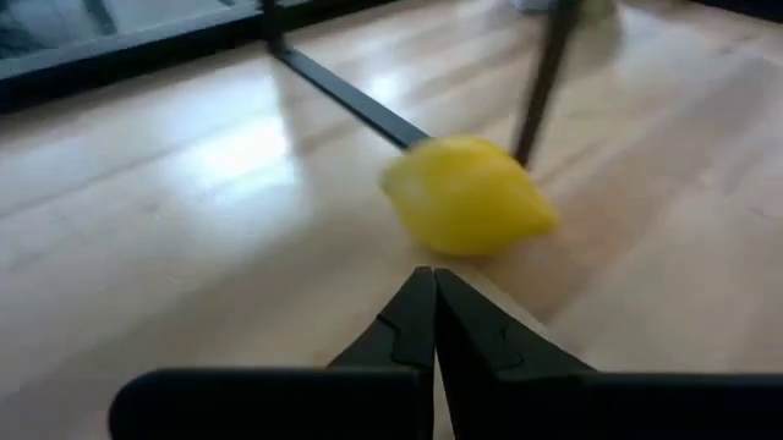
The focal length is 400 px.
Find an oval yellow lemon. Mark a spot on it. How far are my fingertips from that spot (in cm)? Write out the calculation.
Where the fingertips would meet: pixel (431, 293), depth ≈ 11.0 cm
Oval yellow lemon: pixel (465, 197), depth ≈ 12.9 cm
Forward = object depth - fingertip depth = 12.9 - 11.0 = 1.9 cm
Right of the fingertips ≈ 1.3 cm
Down from the fingertips ≈ -2.8 cm
Distance = √(forward² + right² + down²) = √(1.9² + 1.3² + (-2.8)²) = 3.6 cm
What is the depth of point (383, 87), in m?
0.246
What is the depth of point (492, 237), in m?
0.136
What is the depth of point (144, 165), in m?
0.191
